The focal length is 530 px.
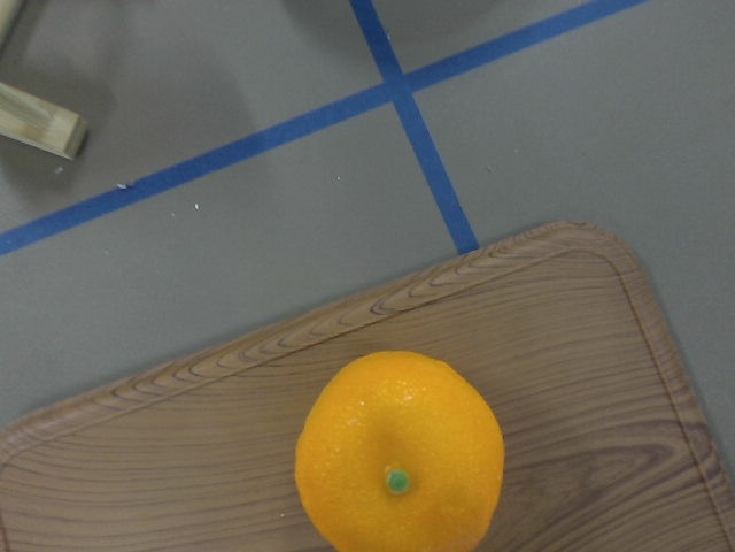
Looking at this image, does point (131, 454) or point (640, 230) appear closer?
point (131, 454)

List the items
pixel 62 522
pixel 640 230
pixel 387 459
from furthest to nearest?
pixel 640 230 > pixel 62 522 > pixel 387 459

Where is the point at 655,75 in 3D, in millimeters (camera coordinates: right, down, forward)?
(136, -96, 251)

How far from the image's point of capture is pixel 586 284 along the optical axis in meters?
0.229

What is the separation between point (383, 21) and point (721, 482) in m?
0.253

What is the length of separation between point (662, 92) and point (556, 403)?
15.4cm

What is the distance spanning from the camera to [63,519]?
0.220 m

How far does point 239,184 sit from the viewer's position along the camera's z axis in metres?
0.247

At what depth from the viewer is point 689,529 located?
0.217 meters

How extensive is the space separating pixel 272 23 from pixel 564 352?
20.2cm

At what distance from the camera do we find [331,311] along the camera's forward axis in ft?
0.757

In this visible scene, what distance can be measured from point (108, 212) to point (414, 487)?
0.183 m

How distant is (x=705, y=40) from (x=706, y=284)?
0.384 feet

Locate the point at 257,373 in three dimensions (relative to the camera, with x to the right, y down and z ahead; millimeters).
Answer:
(-46, 40, 225)

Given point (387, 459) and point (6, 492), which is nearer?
point (387, 459)

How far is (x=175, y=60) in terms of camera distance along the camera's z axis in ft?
0.831

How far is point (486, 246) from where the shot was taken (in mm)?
237

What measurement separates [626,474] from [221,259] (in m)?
0.197

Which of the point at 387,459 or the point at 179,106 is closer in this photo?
the point at 387,459

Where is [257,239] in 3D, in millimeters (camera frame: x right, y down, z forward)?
(-50, -18, 244)

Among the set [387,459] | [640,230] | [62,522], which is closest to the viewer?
[387,459]

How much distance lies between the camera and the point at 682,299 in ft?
0.786

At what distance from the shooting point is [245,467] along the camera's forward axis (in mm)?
221
